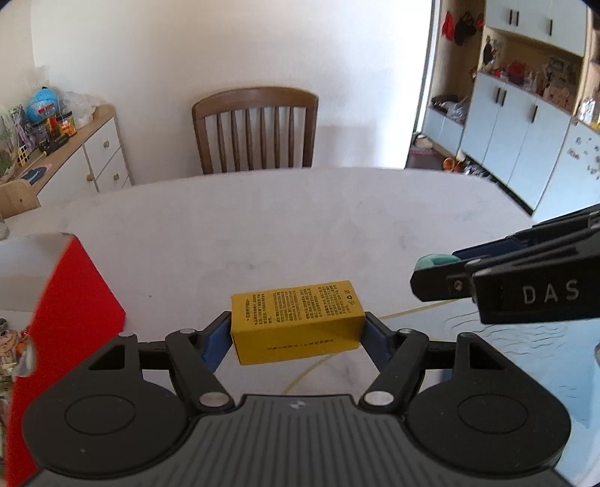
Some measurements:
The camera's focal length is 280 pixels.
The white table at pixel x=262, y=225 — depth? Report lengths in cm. 35.5 centimeters
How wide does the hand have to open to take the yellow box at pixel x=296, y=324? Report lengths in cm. 3.8 centimeters
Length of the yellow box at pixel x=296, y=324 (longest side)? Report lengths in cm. 6.5 centimeters
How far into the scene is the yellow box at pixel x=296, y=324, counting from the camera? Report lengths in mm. 129 millimeters
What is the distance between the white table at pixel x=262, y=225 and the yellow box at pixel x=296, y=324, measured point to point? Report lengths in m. 0.240 meters
